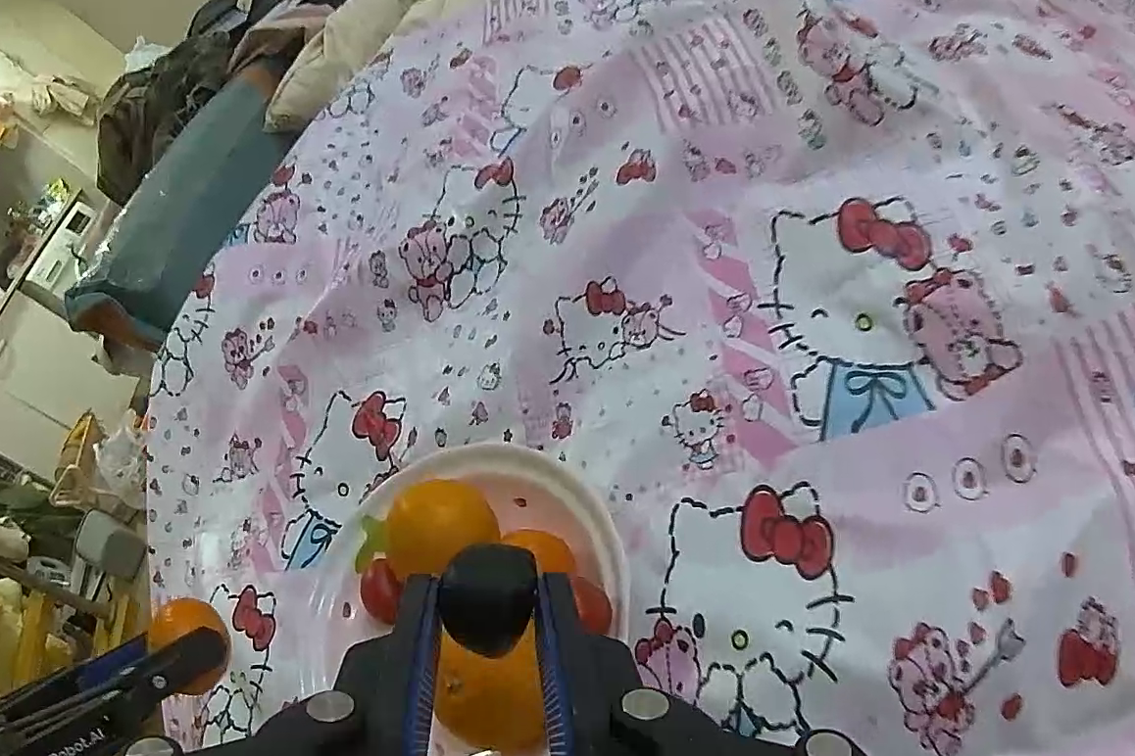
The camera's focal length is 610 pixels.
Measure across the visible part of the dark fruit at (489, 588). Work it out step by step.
Real size ≈ 2.3 cm
Opposite edges: (465, 647), (508, 545)
Apparent size = sqrt((508 - 465)^2 + (647 - 545)^2) = 111 px
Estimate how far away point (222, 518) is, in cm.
44.6
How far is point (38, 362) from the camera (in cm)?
201.3
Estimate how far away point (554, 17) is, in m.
0.495
